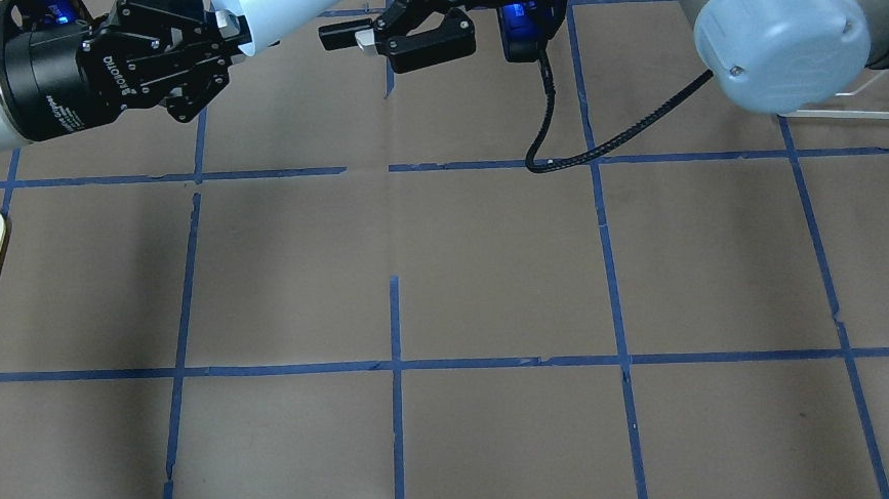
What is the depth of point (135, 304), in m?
0.83
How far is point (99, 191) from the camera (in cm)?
89.5
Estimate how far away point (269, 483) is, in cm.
74.3
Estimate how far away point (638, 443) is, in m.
0.74
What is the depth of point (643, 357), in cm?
77.5
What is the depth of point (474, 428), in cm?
75.2
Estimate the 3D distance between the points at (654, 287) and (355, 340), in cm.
34.1
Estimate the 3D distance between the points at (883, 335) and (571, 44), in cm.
48.3
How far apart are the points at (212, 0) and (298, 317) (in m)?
0.41
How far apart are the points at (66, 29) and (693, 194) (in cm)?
70.1
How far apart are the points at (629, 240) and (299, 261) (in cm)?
38.4
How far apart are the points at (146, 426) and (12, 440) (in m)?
0.14
